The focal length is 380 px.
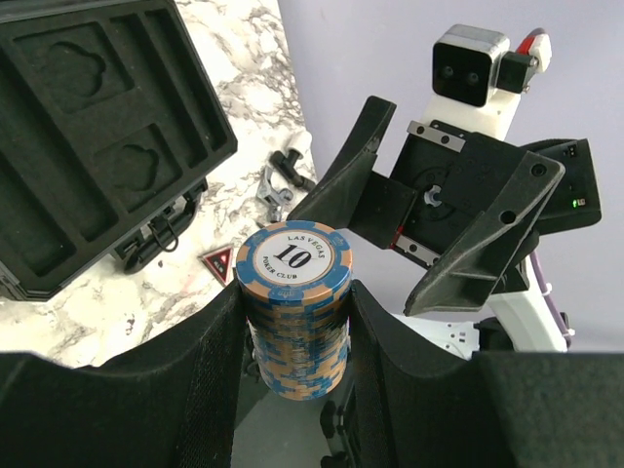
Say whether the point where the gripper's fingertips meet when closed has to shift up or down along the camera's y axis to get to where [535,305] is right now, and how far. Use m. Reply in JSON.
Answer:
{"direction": "down", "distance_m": 0.053}

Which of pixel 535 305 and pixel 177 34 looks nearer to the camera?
pixel 535 305

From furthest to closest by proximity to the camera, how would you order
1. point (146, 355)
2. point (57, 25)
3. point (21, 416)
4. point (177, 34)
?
1. point (177, 34)
2. point (57, 25)
3. point (146, 355)
4. point (21, 416)

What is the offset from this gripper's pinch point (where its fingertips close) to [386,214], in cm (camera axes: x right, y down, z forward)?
(6.0, -3.7, 13.7)

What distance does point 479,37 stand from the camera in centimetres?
23.9

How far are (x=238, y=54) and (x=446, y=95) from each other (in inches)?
19.09

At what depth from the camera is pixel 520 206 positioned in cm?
21.7

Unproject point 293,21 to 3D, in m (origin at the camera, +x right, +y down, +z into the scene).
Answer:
(-0.045, -0.451, 0.790)

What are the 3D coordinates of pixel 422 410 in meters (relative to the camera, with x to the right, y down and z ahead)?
(0.014, 0.023, 0.051)

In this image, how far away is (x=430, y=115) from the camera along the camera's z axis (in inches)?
11.13

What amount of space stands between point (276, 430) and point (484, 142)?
615 mm

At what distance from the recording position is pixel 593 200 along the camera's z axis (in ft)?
0.92

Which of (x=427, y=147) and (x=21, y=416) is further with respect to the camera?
(x=427, y=147)

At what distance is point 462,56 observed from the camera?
24.3 cm

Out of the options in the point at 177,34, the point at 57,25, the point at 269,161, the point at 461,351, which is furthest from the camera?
the point at 269,161

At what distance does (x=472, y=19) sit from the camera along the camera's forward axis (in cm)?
65.5

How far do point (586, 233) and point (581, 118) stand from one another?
8.34 inches

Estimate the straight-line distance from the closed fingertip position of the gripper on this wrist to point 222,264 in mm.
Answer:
449

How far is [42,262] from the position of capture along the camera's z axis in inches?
13.28

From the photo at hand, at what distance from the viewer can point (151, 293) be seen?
1.565 feet

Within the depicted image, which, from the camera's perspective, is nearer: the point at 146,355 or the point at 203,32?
the point at 146,355

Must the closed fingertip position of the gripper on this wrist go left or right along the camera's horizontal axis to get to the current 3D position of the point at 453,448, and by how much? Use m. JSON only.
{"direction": "right", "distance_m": 0.022}

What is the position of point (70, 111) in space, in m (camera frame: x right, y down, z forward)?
(-0.232, -0.121, 0.359)

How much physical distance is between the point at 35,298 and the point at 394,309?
2.562ft

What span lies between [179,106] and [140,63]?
2.40 inches

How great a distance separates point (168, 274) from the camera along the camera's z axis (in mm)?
500

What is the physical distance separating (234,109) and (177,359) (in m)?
0.62
